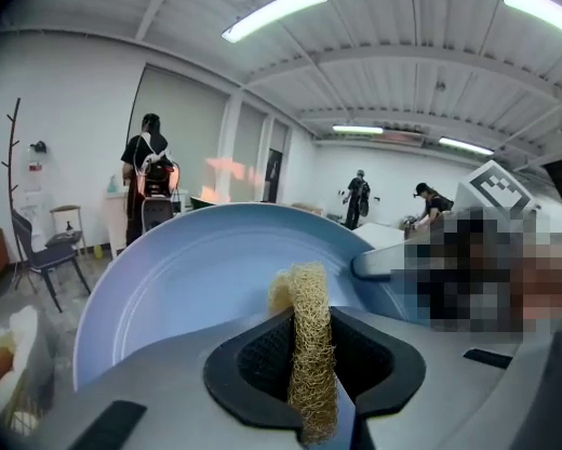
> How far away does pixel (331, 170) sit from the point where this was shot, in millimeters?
roughly 4821 mm
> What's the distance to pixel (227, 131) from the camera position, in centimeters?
roughly 279.8 cm
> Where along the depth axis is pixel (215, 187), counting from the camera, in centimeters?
roughly 304.8 cm
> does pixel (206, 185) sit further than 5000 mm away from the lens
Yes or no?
no
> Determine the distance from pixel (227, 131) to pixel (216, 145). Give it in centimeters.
roughly 32.5 cm
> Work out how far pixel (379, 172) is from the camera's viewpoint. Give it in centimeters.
roughly 394.2 cm
